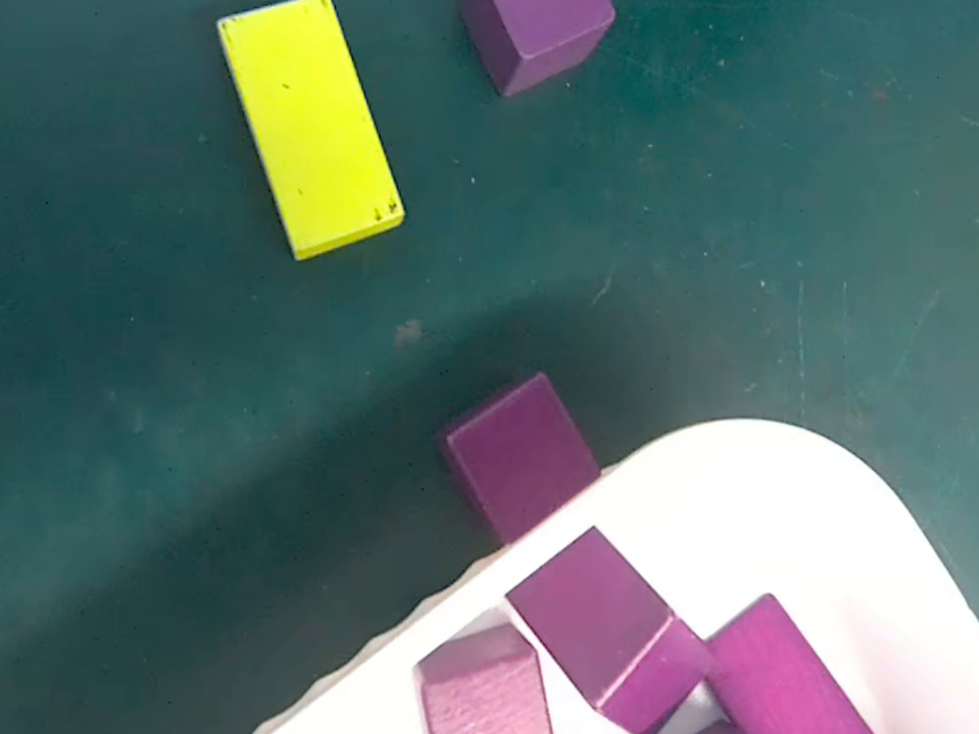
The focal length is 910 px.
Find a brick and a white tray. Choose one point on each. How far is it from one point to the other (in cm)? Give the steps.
Brick: at (624, 646), depth ≈ 21.7 cm
White tray: at (895, 635), depth ≈ 23.0 cm
Gap across the image ≈ 7.0 cm
Depth gap = 23.0 - 21.7 = 1.3 cm
Distance = √(gap across the image² + depth gap²) = √(7.0² + 1.3²) = 7.1 cm
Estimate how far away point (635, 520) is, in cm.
24.8
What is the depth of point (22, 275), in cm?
22.7
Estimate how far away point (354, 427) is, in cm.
24.1
